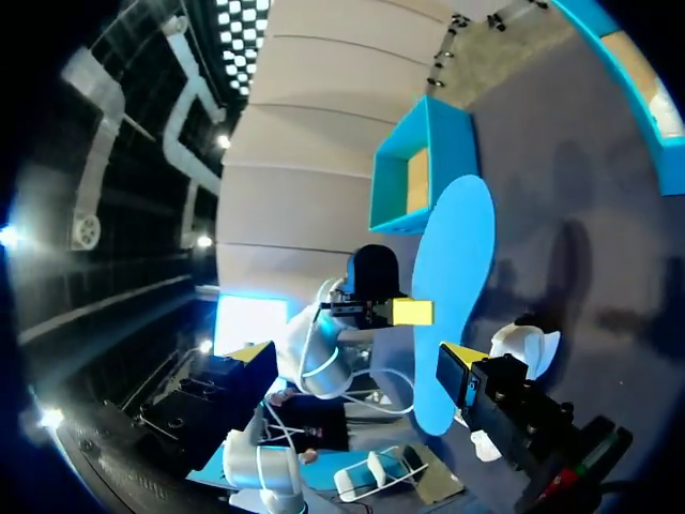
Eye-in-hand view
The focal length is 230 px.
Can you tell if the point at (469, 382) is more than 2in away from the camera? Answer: yes
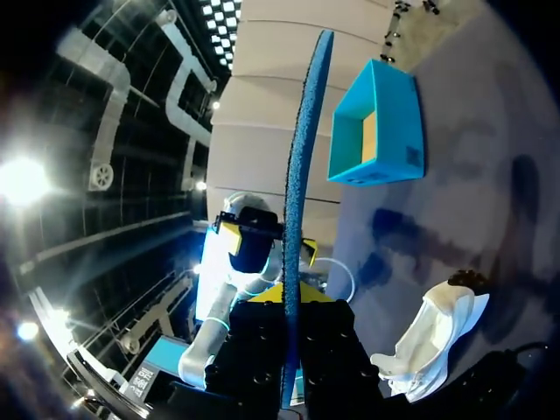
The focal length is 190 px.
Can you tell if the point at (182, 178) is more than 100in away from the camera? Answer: yes
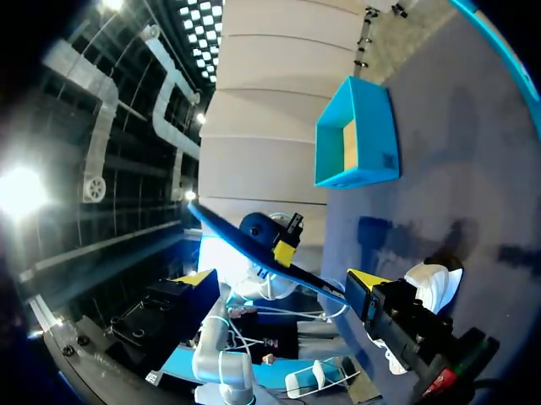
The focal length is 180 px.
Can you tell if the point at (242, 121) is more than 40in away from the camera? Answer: yes
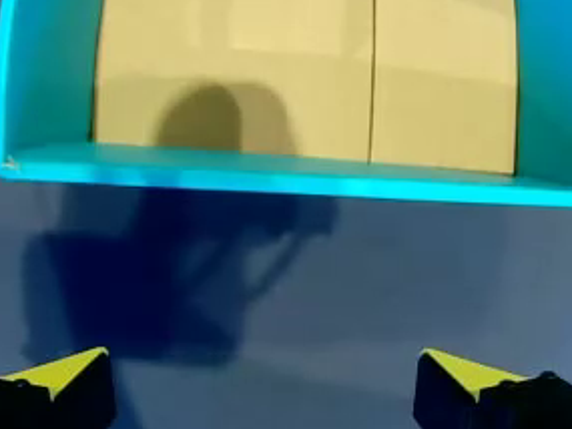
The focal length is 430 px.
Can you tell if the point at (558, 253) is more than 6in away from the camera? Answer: yes
